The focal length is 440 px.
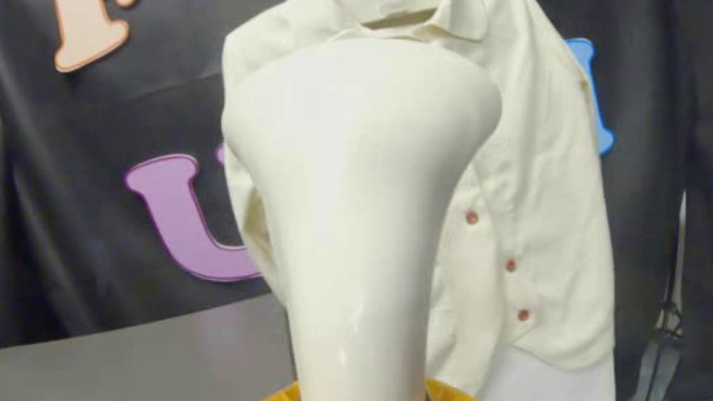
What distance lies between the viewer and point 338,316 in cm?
10.7

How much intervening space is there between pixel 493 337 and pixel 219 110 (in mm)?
610

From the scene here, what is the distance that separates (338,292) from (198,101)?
0.730 meters

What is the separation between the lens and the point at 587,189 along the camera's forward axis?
47.9cm

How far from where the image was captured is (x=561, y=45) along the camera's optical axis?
0.477 meters

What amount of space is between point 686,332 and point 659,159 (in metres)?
0.633

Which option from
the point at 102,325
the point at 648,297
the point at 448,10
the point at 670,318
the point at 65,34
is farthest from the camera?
the point at 670,318

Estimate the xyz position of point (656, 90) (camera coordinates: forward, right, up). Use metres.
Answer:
(0.829, 0.689, 0.292)

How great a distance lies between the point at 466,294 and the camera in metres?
0.447

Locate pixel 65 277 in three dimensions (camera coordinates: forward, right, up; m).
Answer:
(0.736, -0.577, -0.175)

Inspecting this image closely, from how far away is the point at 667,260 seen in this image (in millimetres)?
922

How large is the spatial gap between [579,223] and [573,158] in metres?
0.089

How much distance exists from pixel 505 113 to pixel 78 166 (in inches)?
29.35

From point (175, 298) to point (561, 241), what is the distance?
702 millimetres

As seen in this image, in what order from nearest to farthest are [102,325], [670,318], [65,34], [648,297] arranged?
[65,34] < [102,325] < [648,297] < [670,318]

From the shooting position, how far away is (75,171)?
2.396 feet

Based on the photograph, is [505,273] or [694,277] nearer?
[505,273]

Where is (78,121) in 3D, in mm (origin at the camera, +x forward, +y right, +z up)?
(714, -528, 169)

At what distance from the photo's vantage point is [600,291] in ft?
1.557

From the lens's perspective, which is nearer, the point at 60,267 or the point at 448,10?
the point at 448,10

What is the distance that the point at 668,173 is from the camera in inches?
34.31

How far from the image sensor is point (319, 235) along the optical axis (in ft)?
0.366

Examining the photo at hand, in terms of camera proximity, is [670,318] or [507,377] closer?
[507,377]
